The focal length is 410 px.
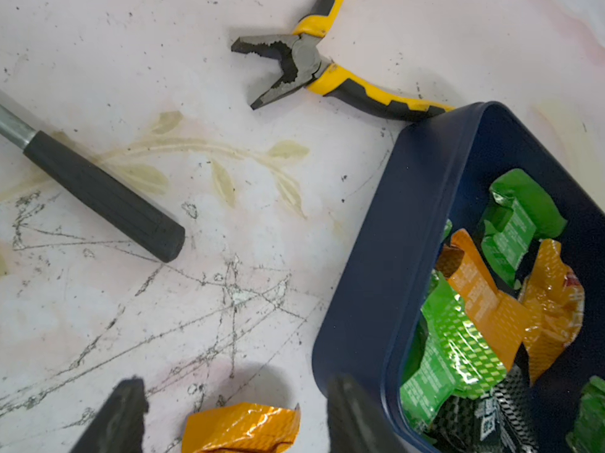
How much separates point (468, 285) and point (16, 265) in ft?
0.86

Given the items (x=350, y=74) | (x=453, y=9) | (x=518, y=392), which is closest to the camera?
(x=350, y=74)

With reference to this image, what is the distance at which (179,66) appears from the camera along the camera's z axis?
210mm

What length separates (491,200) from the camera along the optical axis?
338mm

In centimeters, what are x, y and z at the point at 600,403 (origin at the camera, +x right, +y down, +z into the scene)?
(16.5, 9.1, 28.2)

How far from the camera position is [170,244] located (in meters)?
0.19

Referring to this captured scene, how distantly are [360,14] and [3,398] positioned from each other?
0.29 meters

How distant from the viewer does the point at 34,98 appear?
0.555ft

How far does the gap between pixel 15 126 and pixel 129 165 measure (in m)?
0.05

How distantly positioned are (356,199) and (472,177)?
0.11m

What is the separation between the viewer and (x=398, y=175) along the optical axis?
0.900 ft

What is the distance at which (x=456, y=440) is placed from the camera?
244mm

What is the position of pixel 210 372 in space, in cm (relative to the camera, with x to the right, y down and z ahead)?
(-4.7, 6.7, 21.2)

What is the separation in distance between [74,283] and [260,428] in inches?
4.15

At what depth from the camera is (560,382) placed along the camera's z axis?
342mm

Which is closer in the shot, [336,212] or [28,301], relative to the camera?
[28,301]

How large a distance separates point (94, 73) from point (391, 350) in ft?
0.62

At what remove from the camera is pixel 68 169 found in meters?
0.17

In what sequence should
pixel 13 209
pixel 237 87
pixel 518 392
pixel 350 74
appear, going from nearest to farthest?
pixel 13 209, pixel 237 87, pixel 350 74, pixel 518 392

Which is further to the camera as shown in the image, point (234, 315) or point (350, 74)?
point (350, 74)

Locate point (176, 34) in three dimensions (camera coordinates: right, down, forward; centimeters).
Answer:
(-6.9, -9.9, 20.9)

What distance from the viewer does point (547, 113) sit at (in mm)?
409

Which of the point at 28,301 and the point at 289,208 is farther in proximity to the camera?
the point at 289,208
